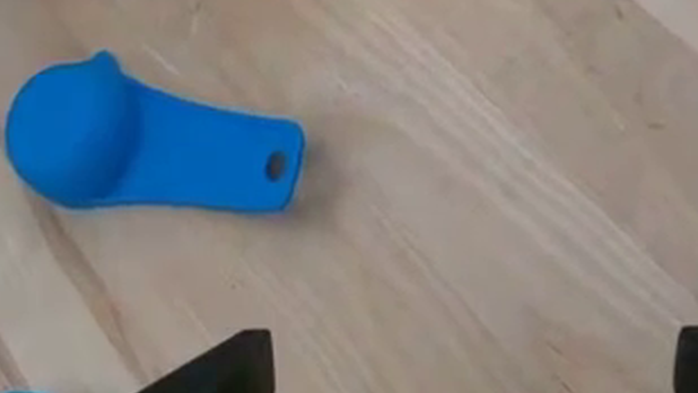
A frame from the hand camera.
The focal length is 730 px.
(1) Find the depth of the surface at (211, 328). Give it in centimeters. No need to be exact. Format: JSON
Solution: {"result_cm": 24}
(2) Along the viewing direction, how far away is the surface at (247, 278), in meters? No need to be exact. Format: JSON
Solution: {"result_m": 0.24}
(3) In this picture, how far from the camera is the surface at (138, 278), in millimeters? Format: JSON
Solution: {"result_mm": 257}
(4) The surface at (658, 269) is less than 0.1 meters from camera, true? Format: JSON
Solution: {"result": false}
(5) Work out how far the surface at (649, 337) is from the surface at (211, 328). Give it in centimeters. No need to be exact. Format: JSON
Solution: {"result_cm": 14}
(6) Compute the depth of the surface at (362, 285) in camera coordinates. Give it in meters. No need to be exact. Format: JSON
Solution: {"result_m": 0.22}
